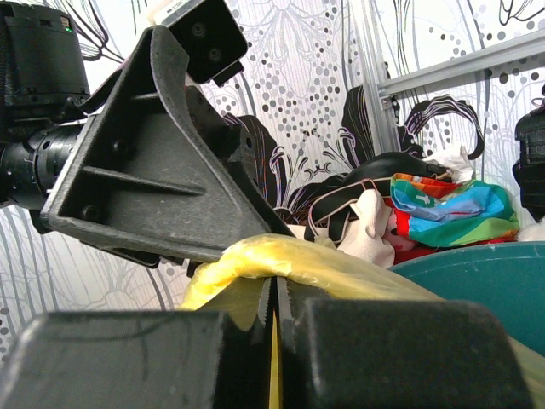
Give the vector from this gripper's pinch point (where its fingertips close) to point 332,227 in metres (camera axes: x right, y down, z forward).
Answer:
(0.116, 0.019, 0.507)

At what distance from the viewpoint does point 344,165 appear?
0.797 m

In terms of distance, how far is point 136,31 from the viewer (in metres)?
0.589

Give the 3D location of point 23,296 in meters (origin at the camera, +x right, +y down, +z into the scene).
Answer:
(-0.451, 0.158, 0.588)

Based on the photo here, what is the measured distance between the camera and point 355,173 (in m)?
0.688

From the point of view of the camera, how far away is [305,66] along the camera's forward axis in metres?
0.718

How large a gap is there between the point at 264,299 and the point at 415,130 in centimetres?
74.0

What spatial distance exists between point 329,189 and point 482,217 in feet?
1.087

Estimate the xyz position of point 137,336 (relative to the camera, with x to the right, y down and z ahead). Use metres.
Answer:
(-0.014, 0.013, 0.033)

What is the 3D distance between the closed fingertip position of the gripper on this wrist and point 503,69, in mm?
574

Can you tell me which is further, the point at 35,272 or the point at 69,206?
the point at 35,272

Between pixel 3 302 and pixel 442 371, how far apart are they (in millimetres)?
753

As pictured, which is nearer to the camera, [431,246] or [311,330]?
[311,330]

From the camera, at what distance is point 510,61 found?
1.662ft

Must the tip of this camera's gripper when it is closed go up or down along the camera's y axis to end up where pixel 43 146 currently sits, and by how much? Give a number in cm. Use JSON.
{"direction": "up", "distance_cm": 5.1}

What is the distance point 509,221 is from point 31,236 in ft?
2.736

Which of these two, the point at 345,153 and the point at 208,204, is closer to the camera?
the point at 208,204

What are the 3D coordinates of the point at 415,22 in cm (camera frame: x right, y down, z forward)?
(27.4, -36.1, 63.4)

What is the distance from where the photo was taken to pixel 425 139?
71.1 centimetres

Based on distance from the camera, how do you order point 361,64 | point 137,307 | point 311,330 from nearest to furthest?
point 311,330 → point 137,307 → point 361,64

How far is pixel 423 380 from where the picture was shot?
1.18 inches

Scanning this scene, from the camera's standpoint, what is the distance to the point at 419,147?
73.3cm

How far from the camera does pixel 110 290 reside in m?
0.643

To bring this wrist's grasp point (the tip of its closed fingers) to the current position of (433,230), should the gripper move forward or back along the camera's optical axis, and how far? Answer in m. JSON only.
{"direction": "forward", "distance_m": 0.378}

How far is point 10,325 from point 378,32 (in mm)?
933

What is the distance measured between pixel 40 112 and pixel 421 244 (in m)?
0.552

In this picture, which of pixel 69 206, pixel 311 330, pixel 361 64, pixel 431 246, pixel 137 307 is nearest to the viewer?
pixel 311 330
